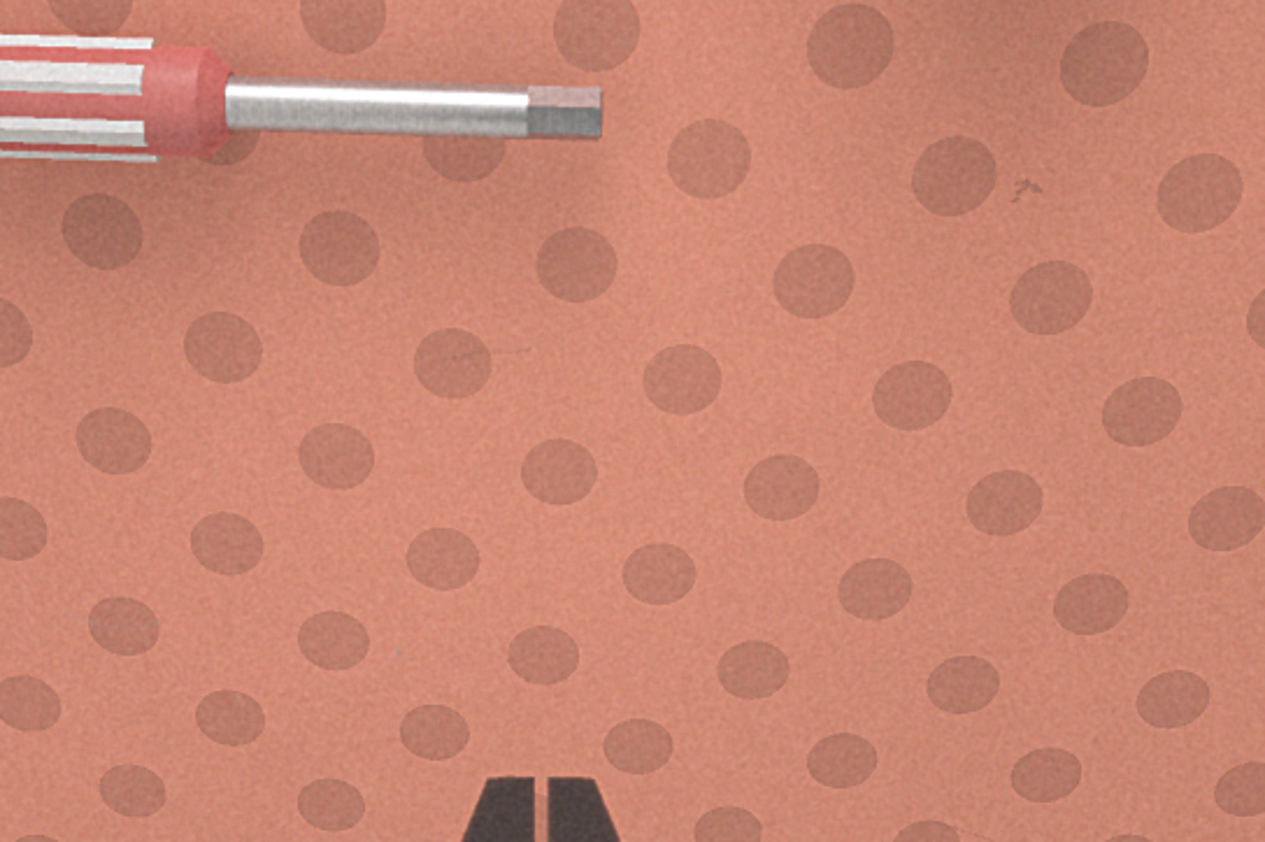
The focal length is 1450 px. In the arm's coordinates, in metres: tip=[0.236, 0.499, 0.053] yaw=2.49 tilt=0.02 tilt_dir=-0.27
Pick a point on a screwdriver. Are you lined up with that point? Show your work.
Screwdriver: at (196, 101)
Spot straight below the gripper: (551, 326)
Offset right in the picture: about -0.046 m
Offset up in the picture: about 0.038 m
Picture right, in the arm's axes = (cos(yaw), sin(yaw)) = (cos(2.49), sin(2.49)) = (-0.795, 0.606)
Picture up, in the arm's axes = (-sin(yaw), cos(yaw)) = (-0.606, -0.795)
Move = offset right * picture right + offset up * picture up = -0.046 * (-0.795, 0.606) + 0.038 * (-0.606, -0.795) = (0.014, -0.058) m
Target = tip + move = (0.236, 0.499) + (0.014, -0.058) = (0.250, 0.441) m
Distance to move = sqrt(0.014^2 + (-0.058)^2) = 0.060 m
Lined up (within 0.02 m)? 0.060 >= 0.02, so no
